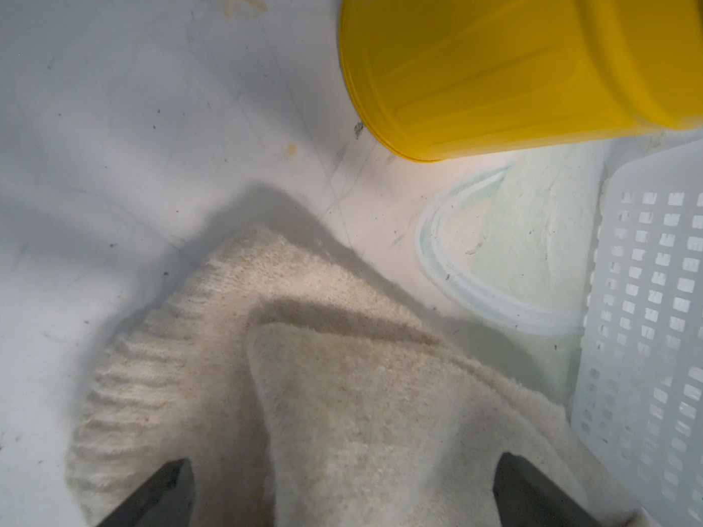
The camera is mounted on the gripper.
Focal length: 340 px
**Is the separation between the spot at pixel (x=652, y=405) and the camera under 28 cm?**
Yes.

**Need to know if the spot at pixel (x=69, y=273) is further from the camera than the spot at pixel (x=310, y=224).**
No.

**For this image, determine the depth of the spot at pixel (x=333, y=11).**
13.9 cm.

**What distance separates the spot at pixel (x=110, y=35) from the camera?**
11.1 cm.

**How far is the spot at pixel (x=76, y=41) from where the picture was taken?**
10.7 cm.

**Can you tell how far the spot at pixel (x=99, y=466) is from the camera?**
12.4 cm.

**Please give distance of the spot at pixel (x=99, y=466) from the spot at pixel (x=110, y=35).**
14.3 cm.

